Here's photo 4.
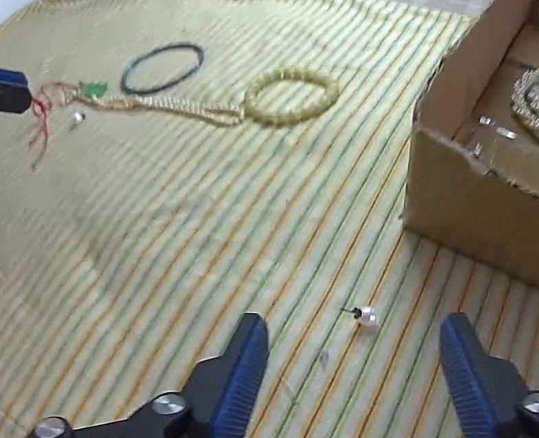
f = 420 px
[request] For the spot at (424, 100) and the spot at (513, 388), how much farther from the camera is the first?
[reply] The depth of the spot at (424, 100) minus the depth of the spot at (513, 388) comes out to 8.1 centimeters.
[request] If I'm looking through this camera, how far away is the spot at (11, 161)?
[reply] The camera sees the spot at (11, 161) at a depth of 29.0 centimeters.
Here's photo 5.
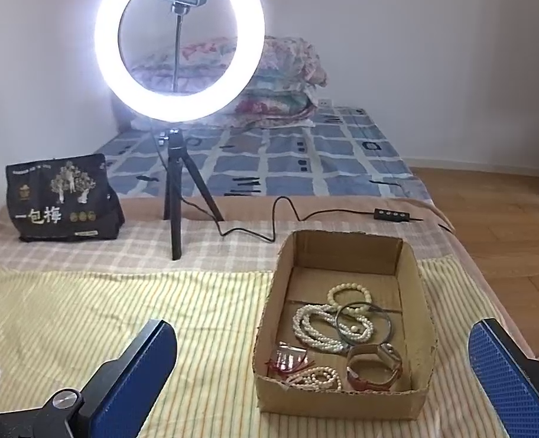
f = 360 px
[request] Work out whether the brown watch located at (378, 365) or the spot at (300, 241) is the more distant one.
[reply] Comparing the brown watch located at (378, 365) with the spot at (300, 241), the object at greater depth is the spot at (300, 241).
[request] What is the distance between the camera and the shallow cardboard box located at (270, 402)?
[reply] The depth of the shallow cardboard box located at (270, 402) is 31.7 centimeters.
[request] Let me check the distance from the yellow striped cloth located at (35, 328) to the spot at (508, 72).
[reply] The straight-line distance between the yellow striped cloth located at (35, 328) and the spot at (508, 72) is 213.8 centimeters.
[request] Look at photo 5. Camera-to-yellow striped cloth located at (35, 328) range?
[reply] Measured from the camera, the yellow striped cloth located at (35, 328) is 41.7 centimeters away.
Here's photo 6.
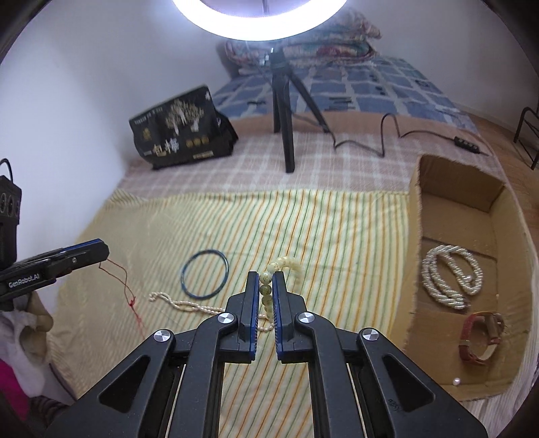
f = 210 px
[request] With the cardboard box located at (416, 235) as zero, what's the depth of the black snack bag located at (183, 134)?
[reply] From the camera, the black snack bag located at (183, 134) is more distant than the cardboard box located at (416, 235) by 22.2 centimeters.
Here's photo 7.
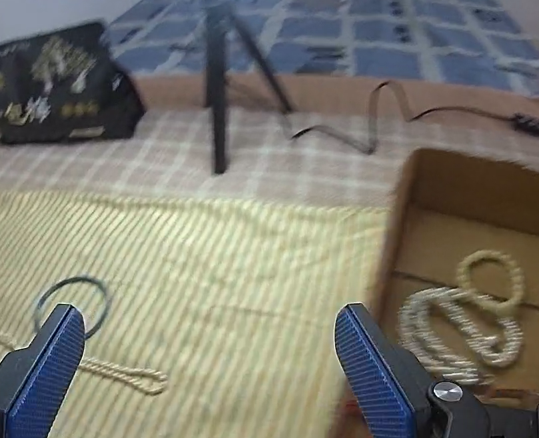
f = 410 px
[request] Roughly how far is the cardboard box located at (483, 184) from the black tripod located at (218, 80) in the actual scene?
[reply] Straight-line distance, the cardboard box located at (483, 184) to the black tripod located at (218, 80): 27.3 centimeters.
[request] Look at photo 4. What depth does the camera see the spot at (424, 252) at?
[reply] Looking through the camera, the spot at (424, 252) is about 18.2 centimeters away.
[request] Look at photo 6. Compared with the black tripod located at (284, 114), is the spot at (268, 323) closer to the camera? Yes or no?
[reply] Yes
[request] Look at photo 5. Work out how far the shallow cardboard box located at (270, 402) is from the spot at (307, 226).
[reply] A string stretched from the shallow cardboard box located at (270, 402) to the spot at (307, 226) would measure 38.0 centimeters.
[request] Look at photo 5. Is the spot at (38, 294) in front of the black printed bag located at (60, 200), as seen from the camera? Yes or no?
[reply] Yes
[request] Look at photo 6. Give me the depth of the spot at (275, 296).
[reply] The range from the camera to the spot at (275, 296) is 9.6 centimeters.
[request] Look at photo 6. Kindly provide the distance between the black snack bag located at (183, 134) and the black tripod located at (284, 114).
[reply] Measured in 3D, the distance from the black snack bag located at (183, 134) to the black tripod located at (284, 114) is 21.6 centimeters.
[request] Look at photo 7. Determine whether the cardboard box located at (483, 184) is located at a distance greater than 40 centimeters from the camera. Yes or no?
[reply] No
